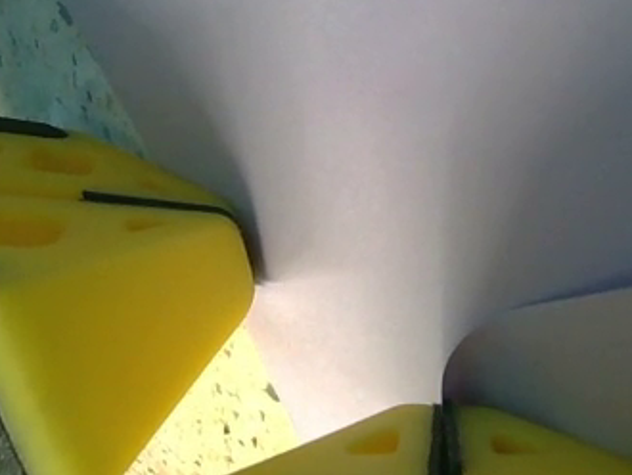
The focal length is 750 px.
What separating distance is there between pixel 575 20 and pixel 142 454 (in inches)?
6.10

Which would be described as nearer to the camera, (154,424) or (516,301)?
(516,301)

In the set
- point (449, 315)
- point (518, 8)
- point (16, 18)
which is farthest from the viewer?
point (16, 18)

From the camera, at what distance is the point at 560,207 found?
72 millimetres

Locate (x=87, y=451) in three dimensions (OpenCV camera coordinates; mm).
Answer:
(-26, 24, 94)

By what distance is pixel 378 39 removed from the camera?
8.1 centimetres

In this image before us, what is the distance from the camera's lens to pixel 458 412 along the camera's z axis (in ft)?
0.283

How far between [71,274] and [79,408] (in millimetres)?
16

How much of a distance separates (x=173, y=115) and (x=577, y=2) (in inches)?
2.90

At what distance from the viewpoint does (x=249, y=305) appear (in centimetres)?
11.3

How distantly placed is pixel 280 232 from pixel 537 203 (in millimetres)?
45

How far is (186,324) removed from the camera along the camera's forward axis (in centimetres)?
10.3

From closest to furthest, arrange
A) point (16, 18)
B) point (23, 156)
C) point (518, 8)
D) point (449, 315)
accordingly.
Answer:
point (518, 8) → point (449, 315) → point (23, 156) → point (16, 18)

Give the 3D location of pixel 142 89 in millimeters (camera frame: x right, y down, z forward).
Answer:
(-28, -24, 125)

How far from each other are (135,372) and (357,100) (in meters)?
0.043

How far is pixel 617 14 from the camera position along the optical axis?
0.059m

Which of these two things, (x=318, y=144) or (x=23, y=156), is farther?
(x=23, y=156)

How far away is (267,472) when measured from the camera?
76 millimetres

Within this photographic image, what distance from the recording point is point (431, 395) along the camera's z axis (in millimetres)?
97

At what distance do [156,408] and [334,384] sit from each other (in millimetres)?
26

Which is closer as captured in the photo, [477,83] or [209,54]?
[477,83]

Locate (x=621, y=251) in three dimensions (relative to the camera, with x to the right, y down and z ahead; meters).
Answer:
(0.029, 0.002, 0.068)

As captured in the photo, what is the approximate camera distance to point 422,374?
9.7cm
